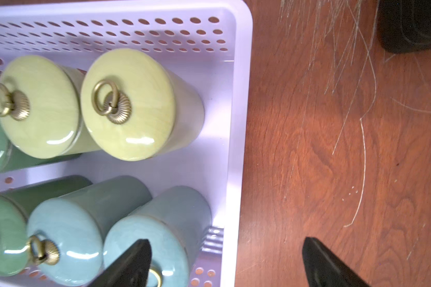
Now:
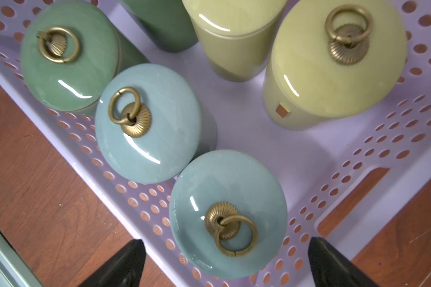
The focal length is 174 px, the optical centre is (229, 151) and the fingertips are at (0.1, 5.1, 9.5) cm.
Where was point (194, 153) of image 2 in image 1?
[99, 235]
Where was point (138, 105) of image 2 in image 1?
[40, 244]
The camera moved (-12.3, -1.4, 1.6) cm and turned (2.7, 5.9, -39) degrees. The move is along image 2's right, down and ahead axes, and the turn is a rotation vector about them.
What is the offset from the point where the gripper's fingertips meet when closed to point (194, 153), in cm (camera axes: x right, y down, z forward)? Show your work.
Same point in image 1: (99, 235)
Lens distortion: small
Without the rotation = (99, 235) rotated by (-2.7, -5.9, 39) degrees = (37, 134)
Parallax in x = 37 - 194 = -157 px
Pixels from centre = 37 - 229 = -192 px
Depth = (focal length × move right - pixels from centre × move ahead) / parallax = (174 × (-12.3) - (-192) × 1.6) / (-157) = (-2140.2 - (-307.2)) / (-157) = -1833 / (-157) = 11.7 cm
Right of the camera = (x - centre x) × depth / focal length = (194 - 229) × 11.7 / 174 = -2.4 cm
Down from the camera = (y - centre y) × depth / focal length = (153 - 151) × 11.7 / 174 = 0.1 cm
From the fingertips = (right, down, depth) - fingertips = (-2.4, 0.1, 11.7) - (0.1, 5.1, 9.5) = (-2.5, -5.0, 2.2) cm
Between the fingers? no
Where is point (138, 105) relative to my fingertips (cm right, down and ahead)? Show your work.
Same point in image 1: (40, 244)
Lens distortion: small
Without the rotation = (40, 244) rotated by (-2.7, -5.9, 39) degrees = (-29, 99)
Parallax in x = -29 - 138 = -167 px
Pixels from centre = -29 - 229 = -258 px
Depth = (focal length × move right - pixels from centre × move ahead) / parallax = (174 × (-12.3) - (-258) × 1.6) / (-167) = (-2140.2 - (-412.8)) / (-167) = -1727.4 / (-167) = 10.3 cm
Right of the camera ≈ -5.3 cm
Down from the camera ≈ -2.5 cm
From the fingertips = (right, down, depth) - fingertips = (-5.3, -2.5, 10.3) - (0.1, 5.1, 9.5) = (-5.4, -7.6, 0.8) cm
Between the fingers? no
